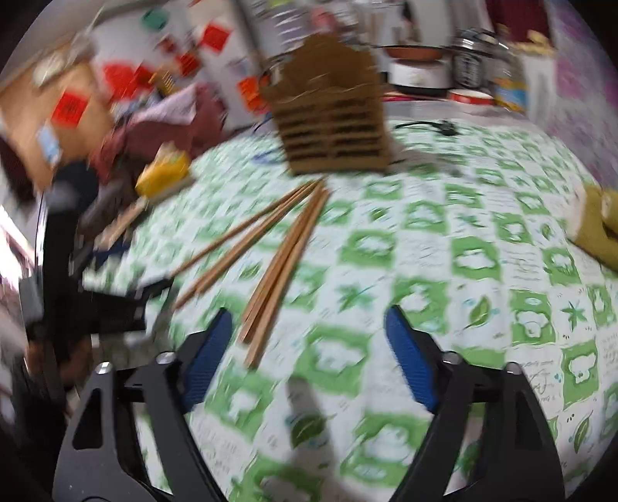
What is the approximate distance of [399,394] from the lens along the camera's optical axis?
10.4 cm

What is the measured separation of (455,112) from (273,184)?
54.3 cm

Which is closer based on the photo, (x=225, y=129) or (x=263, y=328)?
(x=263, y=328)

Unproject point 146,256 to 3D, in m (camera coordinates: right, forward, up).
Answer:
(-0.224, 0.271, -0.013)

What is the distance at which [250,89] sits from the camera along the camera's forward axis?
168.3 cm

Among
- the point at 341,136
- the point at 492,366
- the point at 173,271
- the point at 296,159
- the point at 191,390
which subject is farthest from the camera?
the point at 296,159

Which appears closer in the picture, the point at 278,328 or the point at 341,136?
the point at 278,328

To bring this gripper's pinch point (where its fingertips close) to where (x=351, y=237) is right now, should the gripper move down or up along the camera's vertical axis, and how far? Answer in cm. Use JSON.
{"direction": "up", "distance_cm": 4.6}

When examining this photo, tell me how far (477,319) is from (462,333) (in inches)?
0.60

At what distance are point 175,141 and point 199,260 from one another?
166.6cm

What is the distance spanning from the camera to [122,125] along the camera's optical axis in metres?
1.11

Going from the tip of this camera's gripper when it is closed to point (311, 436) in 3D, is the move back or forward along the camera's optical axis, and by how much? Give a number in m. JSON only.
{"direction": "back", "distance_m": 0.032}

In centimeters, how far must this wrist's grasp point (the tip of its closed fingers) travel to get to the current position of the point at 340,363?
3.7

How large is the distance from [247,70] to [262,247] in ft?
8.11

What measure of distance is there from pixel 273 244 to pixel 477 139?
15.14 inches

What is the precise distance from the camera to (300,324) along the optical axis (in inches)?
6.15

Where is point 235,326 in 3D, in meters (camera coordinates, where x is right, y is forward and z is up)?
(-0.055, 0.166, -0.060)

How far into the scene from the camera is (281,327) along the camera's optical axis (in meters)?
0.16

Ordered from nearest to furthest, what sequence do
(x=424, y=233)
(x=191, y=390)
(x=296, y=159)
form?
(x=191, y=390)
(x=424, y=233)
(x=296, y=159)

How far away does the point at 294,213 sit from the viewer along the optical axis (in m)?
0.26

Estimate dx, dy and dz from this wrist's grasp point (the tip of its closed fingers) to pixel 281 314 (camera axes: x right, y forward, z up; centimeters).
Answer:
(-2.1, 3.7, -1.2)

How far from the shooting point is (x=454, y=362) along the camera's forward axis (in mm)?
66

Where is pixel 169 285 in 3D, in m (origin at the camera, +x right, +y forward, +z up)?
(-0.141, 0.207, -0.038)

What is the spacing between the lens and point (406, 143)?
1.098 ft

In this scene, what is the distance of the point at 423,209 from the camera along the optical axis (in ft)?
0.68

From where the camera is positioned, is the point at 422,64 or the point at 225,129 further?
the point at 225,129

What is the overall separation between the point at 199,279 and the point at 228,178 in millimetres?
236
